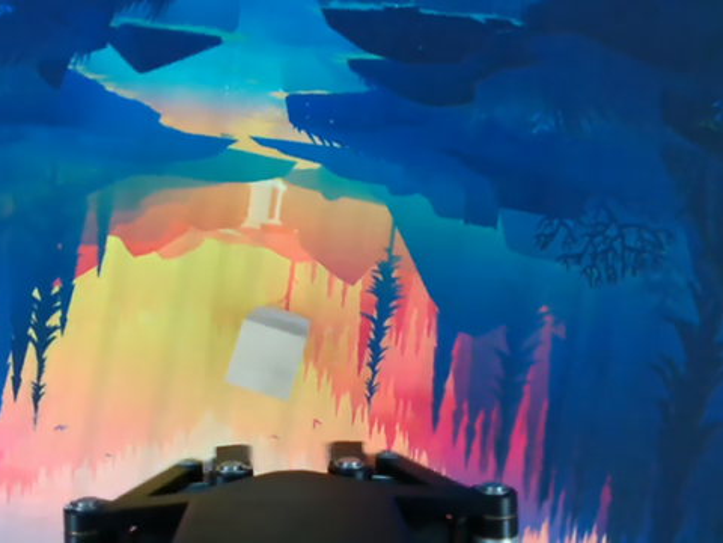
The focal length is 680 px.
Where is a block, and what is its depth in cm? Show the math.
Pixel: (274, 332)
Endpoints: (236, 340), (302, 361)
Span in pixels = sqrt((302 - 236)^2 + (361 - 340)^2) = 69 px
Actual span ≈ 3.1 cm
Depth = focal length * actual span / span in pixels = 680 * 3.1 / 69 = 30.6 cm
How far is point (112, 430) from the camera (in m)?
0.433
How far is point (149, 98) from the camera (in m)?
0.415
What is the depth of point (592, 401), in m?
0.418
